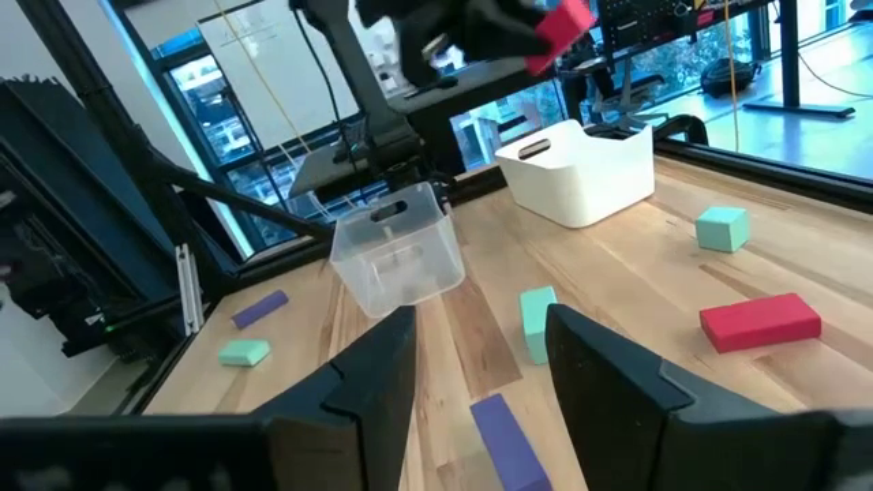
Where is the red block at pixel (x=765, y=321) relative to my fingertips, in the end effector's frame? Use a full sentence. Move 7.9 inches to the right, 3.6 inches down and 6.2 inches forward.
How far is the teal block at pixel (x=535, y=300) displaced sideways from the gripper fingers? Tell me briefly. 2.5 inches to the right, roughly.
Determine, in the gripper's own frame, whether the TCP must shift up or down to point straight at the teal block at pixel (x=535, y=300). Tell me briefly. Shift down.
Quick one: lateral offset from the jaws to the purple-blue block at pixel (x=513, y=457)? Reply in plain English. Roughly 1.2 inches to the right for the purple-blue block at pixel (x=513, y=457).
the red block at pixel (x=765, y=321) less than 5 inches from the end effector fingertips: No.
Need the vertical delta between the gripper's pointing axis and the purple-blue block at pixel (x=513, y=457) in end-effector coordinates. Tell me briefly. 6.0 inches down relative to the gripper axis.
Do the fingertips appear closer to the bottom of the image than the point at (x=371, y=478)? No.
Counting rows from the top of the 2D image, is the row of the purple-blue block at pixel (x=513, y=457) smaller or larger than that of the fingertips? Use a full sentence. The row number is larger for the purple-blue block at pixel (x=513, y=457).
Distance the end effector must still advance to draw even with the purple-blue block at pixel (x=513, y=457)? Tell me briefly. 4.2 inches from the fingertips.
